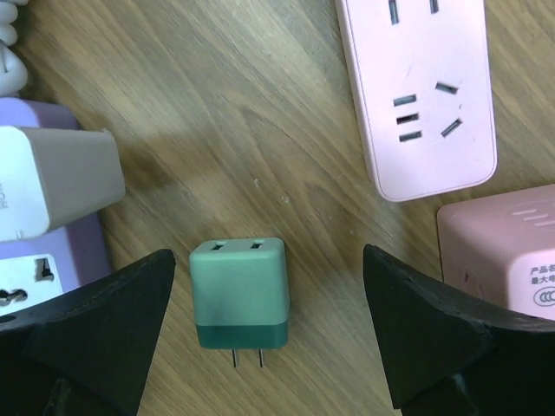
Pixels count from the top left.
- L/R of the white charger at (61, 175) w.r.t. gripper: left
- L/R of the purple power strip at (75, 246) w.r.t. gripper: left
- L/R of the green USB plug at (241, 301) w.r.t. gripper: left
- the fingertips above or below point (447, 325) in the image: above
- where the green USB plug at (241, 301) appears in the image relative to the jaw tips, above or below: below
